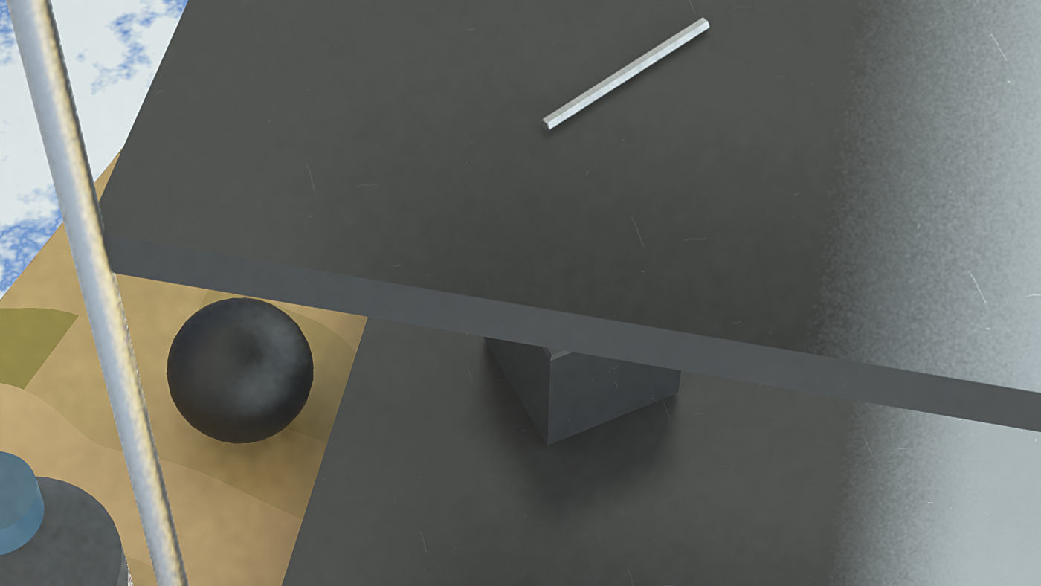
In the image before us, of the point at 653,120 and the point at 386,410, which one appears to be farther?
the point at 386,410

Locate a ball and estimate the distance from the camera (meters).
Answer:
(239, 370), 0.768 meters

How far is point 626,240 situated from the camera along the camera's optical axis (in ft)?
1.562

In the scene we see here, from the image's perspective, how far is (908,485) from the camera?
0.783 meters

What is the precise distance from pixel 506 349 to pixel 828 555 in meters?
0.146

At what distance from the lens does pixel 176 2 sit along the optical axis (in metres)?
2.042

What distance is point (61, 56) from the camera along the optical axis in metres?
0.430

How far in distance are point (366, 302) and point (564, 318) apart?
0.047 m

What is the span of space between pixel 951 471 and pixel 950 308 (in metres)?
0.336

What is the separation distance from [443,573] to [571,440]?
0.252ft

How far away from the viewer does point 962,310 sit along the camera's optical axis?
464 mm

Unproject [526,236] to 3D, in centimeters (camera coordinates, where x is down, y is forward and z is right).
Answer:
(-1.3, 47.7, 0.1)

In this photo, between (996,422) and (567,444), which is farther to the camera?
(567,444)

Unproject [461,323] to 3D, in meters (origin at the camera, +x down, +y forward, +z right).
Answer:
(0.007, 0.475, -0.014)

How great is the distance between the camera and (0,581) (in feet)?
2.070

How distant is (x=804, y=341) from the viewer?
0.458m

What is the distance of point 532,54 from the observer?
20.22 inches

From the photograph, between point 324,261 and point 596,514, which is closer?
point 324,261
